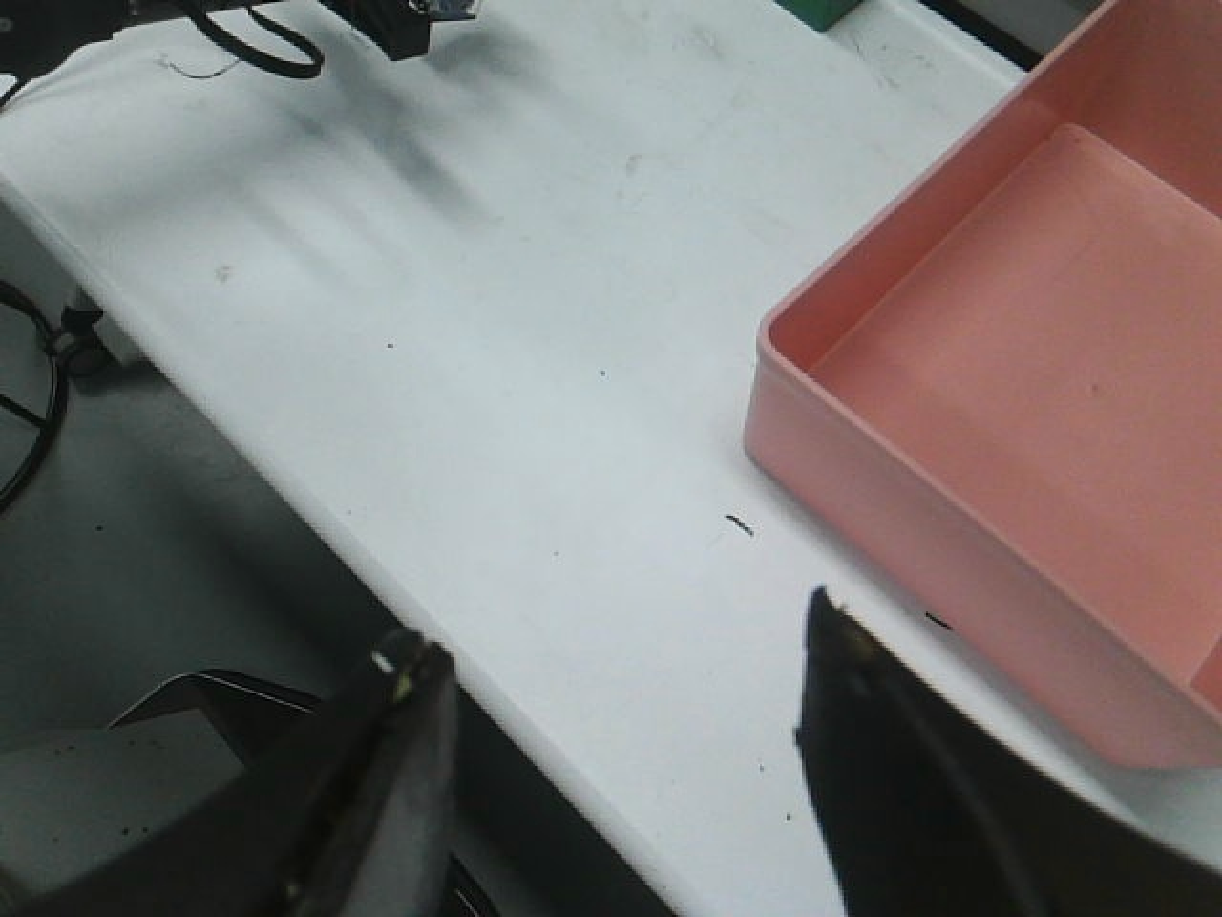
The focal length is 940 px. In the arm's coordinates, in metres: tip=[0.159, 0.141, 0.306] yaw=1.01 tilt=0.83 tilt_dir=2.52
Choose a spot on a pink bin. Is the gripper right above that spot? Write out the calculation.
Pink bin: at (986, 396)
Spot straight below the gripper: (579, 853)
Error right in the picture ≈ 0.201 m
Error up in the picture ≈ 0.206 m
Picture right, in the arm's axes = (cos(yaw), sin(yaw)) = (cos(1.01), sin(1.01)) = (0.532, 0.847)
Picture up, in the arm's axes = (-sin(yaw), cos(yaw)) = (-0.847, 0.532)
Move = error right * picture right + error up * picture up = 0.201 * (0.532, 0.847) + 0.206 * (-0.847, 0.532) = (-0.068, 0.280) m
Goal = tip + move = (0.159, 0.141) + (-0.068, 0.280) = (0.091, 0.421) m
Distance to move = sqrt((-0.068)^2 + 0.280^2) = 0.288 m
Lined up (within 0.02 m)? 0.288 >= 0.02, so no
